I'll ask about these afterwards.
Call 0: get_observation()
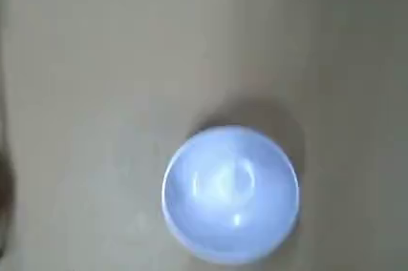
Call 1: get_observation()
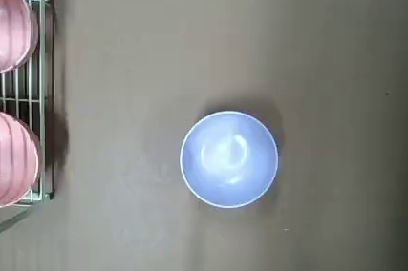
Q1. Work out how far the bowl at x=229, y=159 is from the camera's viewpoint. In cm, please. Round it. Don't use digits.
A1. Fifty-five centimetres

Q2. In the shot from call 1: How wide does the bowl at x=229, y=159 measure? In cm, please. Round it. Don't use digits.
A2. Fourteen centimetres

